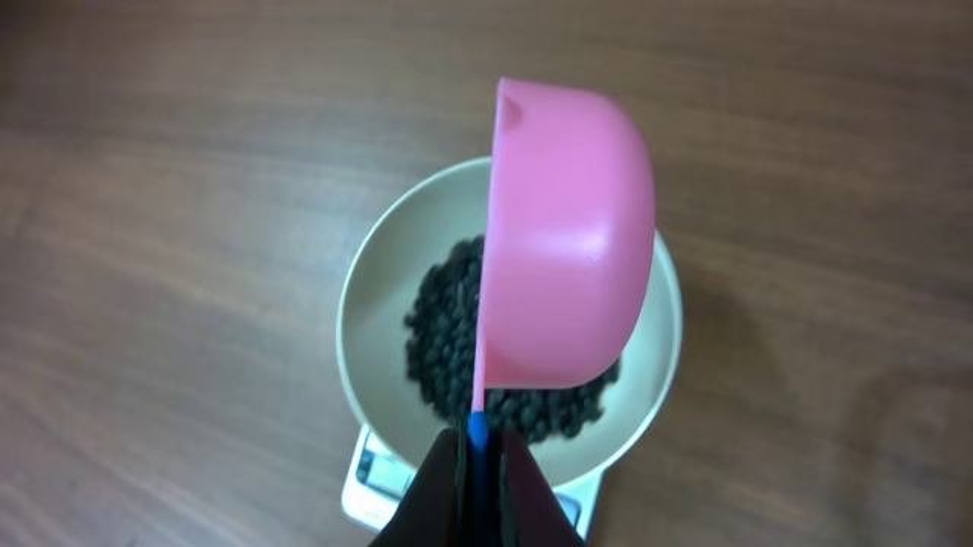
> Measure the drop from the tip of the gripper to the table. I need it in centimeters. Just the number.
23.4
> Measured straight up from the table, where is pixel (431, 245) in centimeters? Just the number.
6.6
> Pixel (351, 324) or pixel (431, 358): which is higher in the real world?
pixel (351, 324)
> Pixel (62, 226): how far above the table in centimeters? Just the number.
0.0
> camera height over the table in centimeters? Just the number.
33.1
